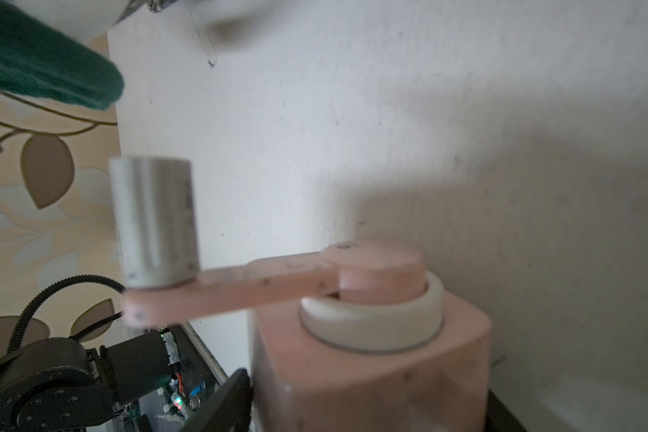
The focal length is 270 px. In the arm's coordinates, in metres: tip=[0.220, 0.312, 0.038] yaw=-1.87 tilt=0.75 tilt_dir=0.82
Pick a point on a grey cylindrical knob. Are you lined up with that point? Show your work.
Grey cylindrical knob: pixel (143, 225)
Where the gripper would land if it went straight down: (393, 344)
Gap right in the image ≈ -0.009 m
Gap up in the image ≈ 0.058 m
Image right, in the arm's axes = (cos(yaw), sin(yaw)) = (cos(-1.87), sin(-1.87)) = (-0.295, -0.956)
Image up, in the arm's axes = (-sin(yaw), cos(yaw)) = (0.956, -0.295)
Move = gap right × image right + gap up × image up = -0.009 × (-0.295, -0.956) + 0.058 × (0.956, -0.295) = (0.058, -0.009) m
Target = tip + move = (0.220, 0.312) + (0.058, -0.009) = (0.278, 0.303) m
Length of the move = √(0.058² + (-0.009)²) = 0.059 m
Lined up (within 0.02 m)? 0.059 ≥ 0.02, so no
